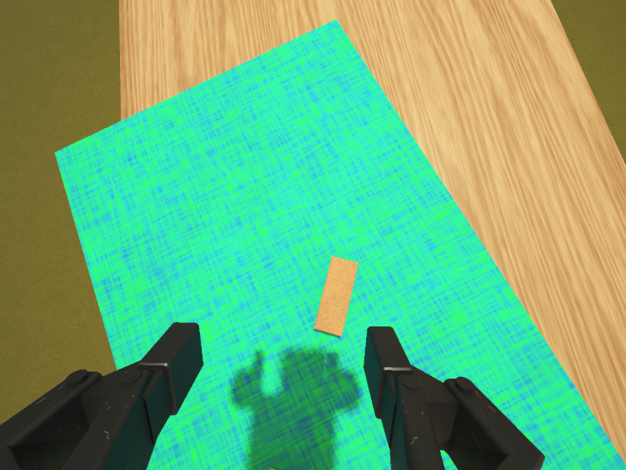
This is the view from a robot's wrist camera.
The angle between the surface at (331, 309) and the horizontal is 0 degrees.
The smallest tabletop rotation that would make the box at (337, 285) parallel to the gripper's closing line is 76 degrees.
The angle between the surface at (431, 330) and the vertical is 90 degrees.
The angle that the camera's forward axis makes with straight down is 12 degrees.
